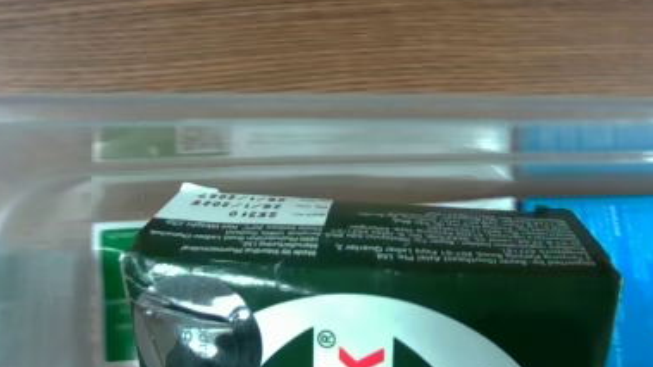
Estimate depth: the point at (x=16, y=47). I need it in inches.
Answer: 7.4
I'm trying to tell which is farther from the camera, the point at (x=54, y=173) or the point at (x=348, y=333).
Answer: point at (x=54, y=173)
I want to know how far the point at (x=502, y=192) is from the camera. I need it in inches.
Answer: 7.6
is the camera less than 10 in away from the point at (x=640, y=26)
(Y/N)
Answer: Y.
